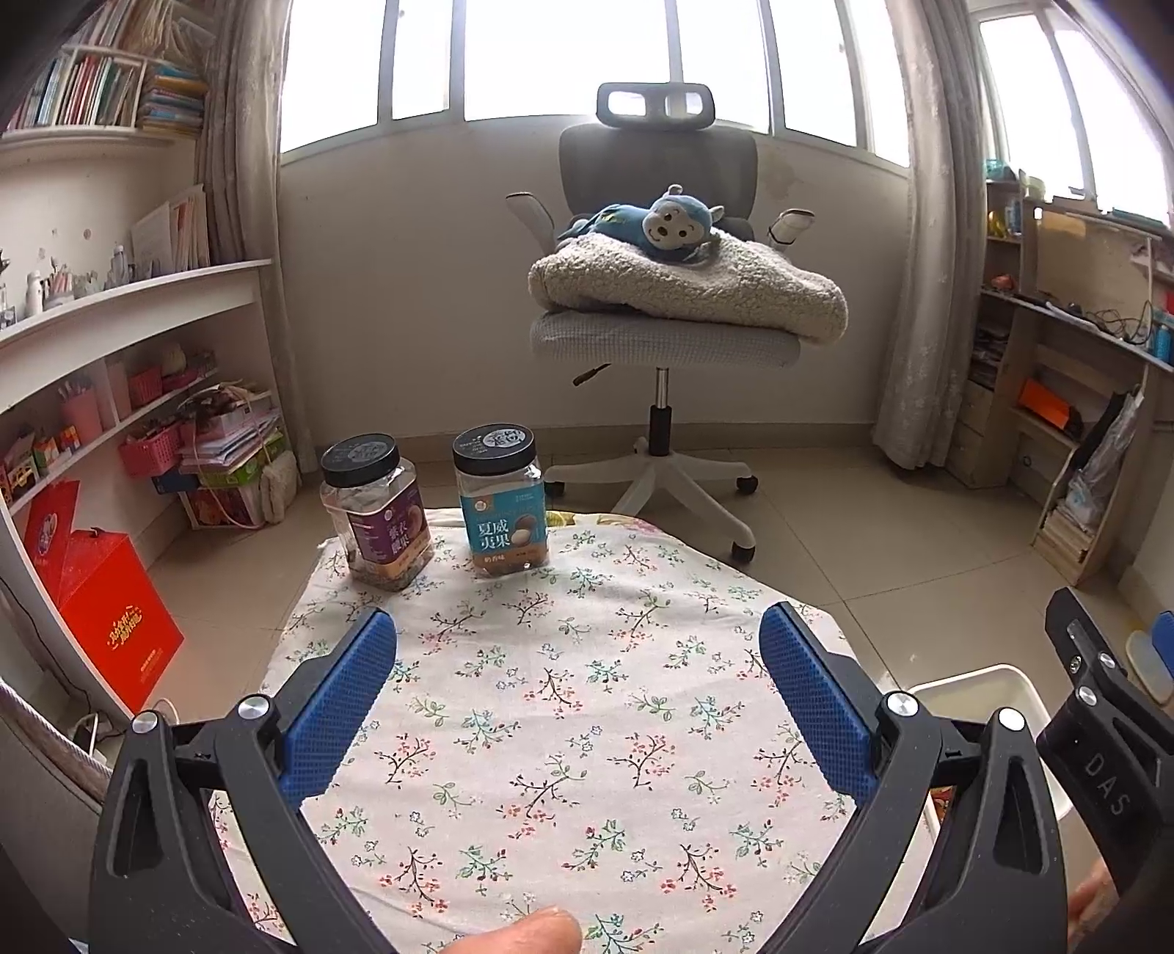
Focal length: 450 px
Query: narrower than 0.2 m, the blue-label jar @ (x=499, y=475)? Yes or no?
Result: yes
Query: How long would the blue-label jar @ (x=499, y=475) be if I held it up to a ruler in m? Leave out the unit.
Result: 0.174
